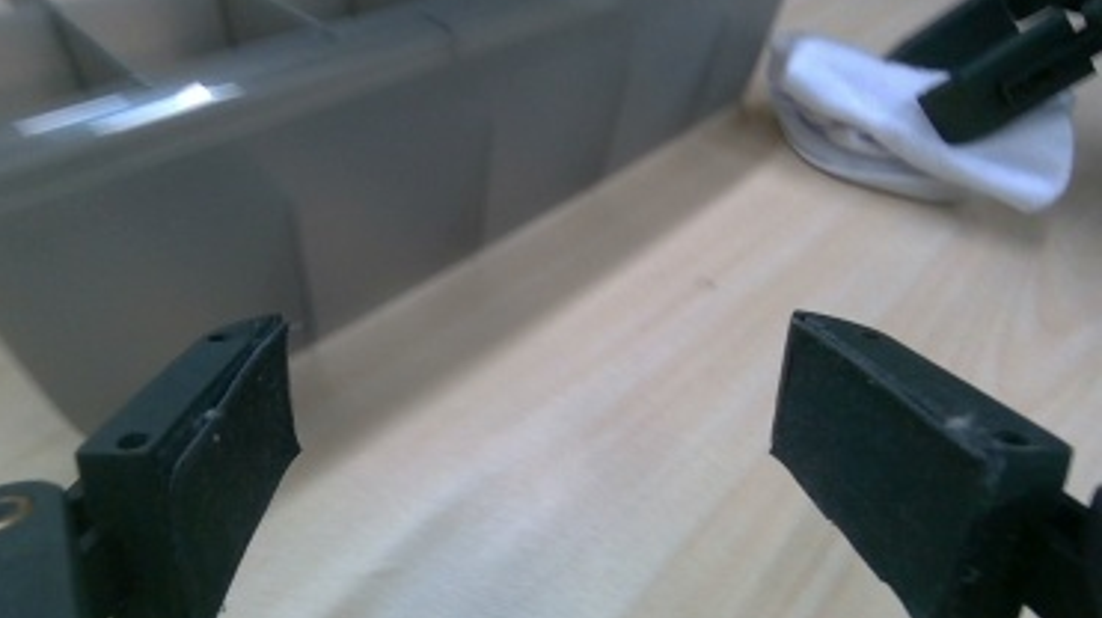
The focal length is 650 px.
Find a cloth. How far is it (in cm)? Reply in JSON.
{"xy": [853, 123], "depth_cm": 22.6}
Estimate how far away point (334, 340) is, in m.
0.173
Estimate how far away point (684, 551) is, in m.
0.135
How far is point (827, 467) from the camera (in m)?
0.088
